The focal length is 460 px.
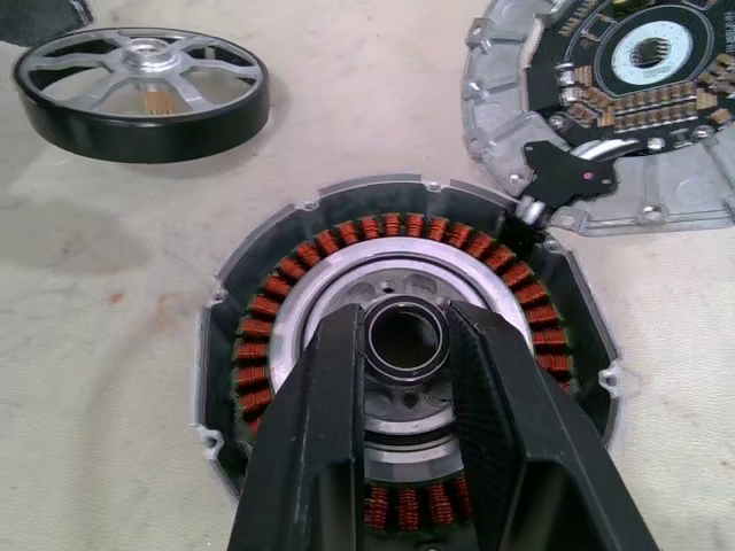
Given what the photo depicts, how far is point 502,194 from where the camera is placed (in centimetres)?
11.8

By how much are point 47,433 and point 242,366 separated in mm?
60

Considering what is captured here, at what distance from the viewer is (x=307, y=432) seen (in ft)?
0.198

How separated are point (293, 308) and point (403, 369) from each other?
33mm

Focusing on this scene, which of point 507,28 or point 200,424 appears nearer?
point 200,424

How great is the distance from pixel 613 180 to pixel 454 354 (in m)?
0.056

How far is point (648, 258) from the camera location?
13.5cm

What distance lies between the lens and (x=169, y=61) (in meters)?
0.173

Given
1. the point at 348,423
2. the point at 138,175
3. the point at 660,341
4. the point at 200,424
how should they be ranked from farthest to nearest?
the point at 138,175
the point at 660,341
the point at 200,424
the point at 348,423

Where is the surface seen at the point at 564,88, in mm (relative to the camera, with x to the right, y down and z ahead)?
(52, -49, 117)

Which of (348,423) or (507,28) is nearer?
(348,423)

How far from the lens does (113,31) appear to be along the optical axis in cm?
18.8

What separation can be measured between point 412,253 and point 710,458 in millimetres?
86

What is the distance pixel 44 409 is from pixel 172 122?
9.7 centimetres

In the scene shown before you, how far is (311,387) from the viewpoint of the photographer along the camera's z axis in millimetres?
67

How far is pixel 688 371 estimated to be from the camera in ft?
0.382

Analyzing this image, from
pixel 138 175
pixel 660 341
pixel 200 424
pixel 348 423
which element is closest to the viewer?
pixel 348 423

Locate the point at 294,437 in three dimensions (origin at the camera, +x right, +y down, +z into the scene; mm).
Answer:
(-9, 22, 60)

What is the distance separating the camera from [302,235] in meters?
0.128

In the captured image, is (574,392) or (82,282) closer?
(574,392)

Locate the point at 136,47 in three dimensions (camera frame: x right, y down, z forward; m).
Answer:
(-0.087, -0.088, 0.172)

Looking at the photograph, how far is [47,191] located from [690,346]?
218mm

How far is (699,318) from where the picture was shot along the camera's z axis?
12.4 centimetres
